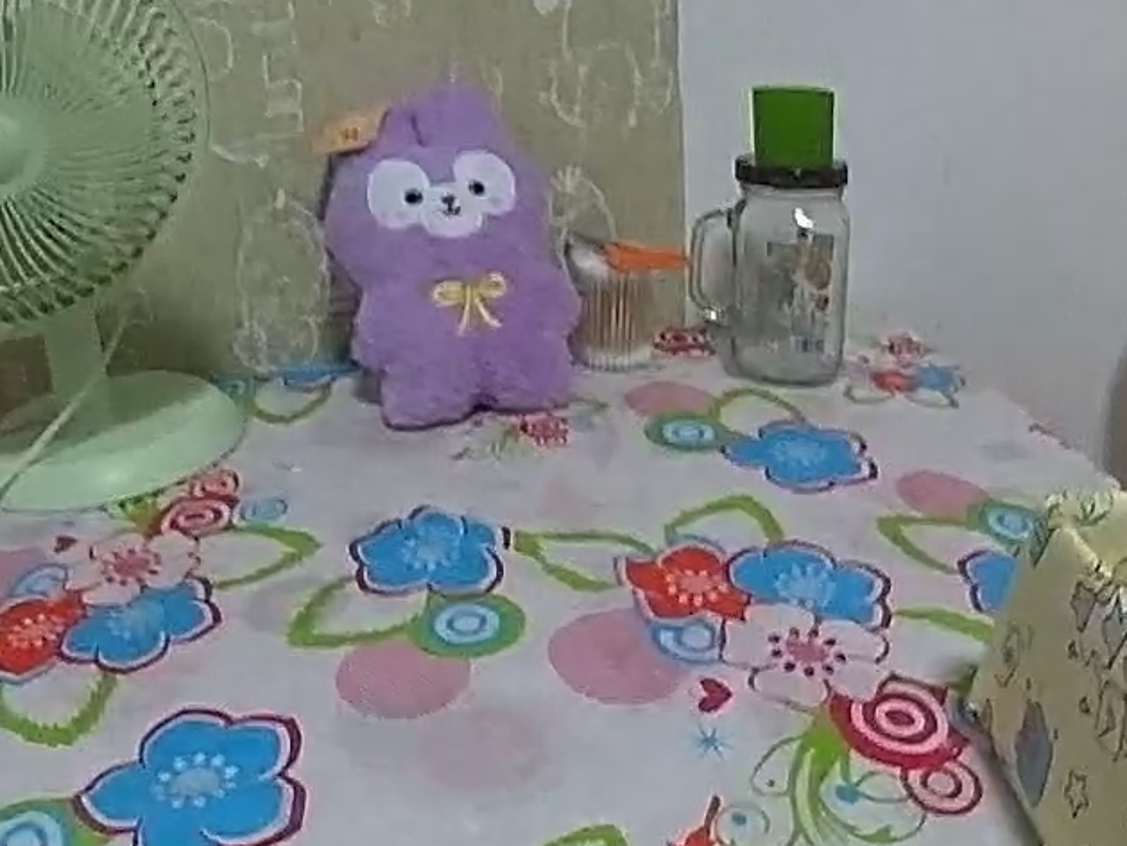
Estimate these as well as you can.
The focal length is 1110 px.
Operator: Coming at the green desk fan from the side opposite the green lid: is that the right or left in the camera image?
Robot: left
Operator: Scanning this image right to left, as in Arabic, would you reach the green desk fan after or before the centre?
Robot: after
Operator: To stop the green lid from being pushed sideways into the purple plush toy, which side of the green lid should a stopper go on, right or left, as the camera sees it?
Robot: left
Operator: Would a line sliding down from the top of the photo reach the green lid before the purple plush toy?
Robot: yes
